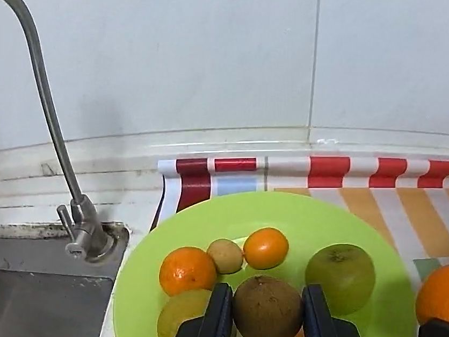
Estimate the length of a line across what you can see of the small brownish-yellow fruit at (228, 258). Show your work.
Real span ~ 2.8 cm
Opposite edges: (217, 240), (236, 271)
Span in the image = sqrt((236 - 217)**2 + (271 - 240)**2) = 36 px
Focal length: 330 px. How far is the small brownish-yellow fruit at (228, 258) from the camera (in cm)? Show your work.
Depth = focal length * real span / span in the image = 330 * 2.8 / 36 = 25.7 cm
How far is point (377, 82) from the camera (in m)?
0.310
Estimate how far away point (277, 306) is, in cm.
11.1
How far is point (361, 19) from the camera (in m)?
0.268
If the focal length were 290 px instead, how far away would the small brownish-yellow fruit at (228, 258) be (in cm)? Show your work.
Depth = focal length * real span / span in the image = 290 * 2.8 / 36 = 22.6 cm
